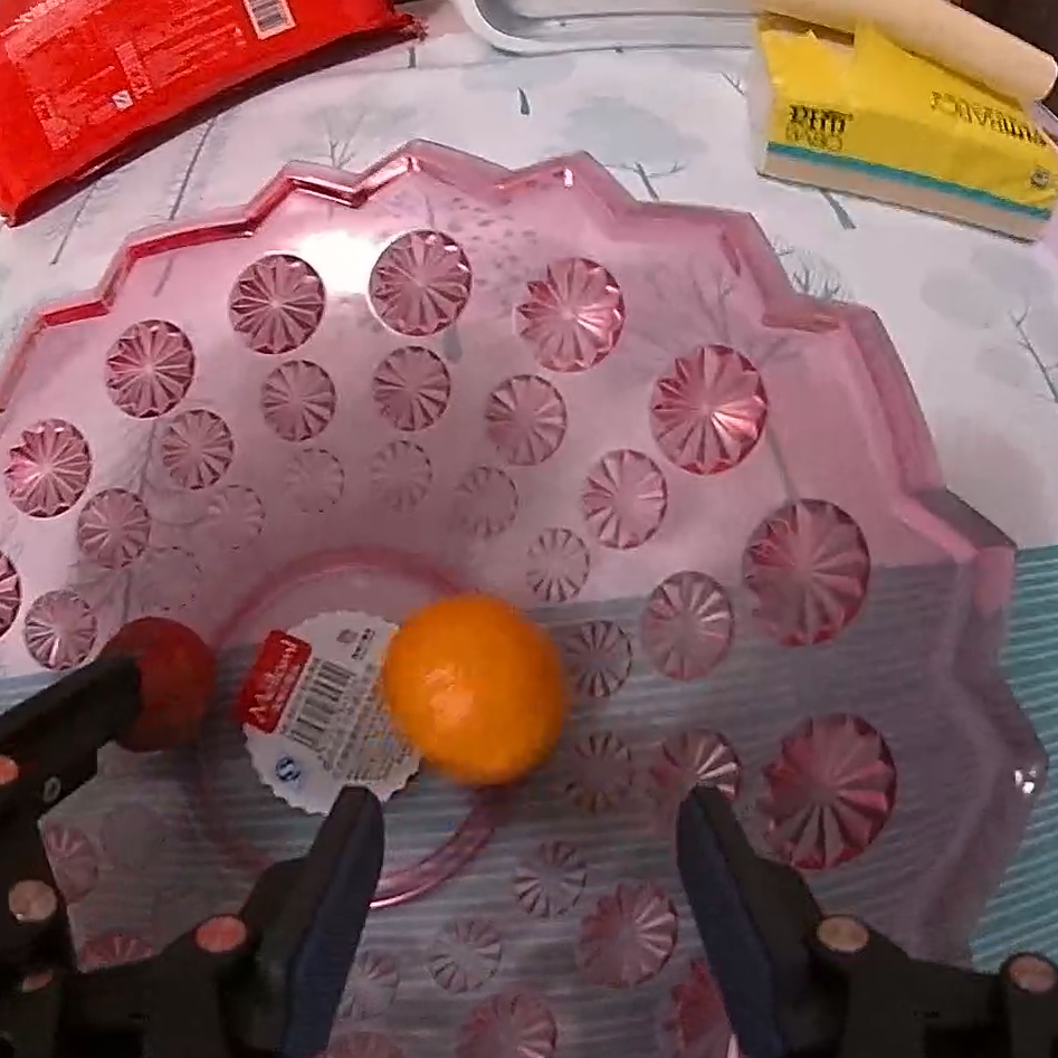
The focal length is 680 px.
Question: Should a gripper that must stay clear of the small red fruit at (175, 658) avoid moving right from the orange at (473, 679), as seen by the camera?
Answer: no

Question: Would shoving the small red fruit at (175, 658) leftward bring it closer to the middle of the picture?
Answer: no

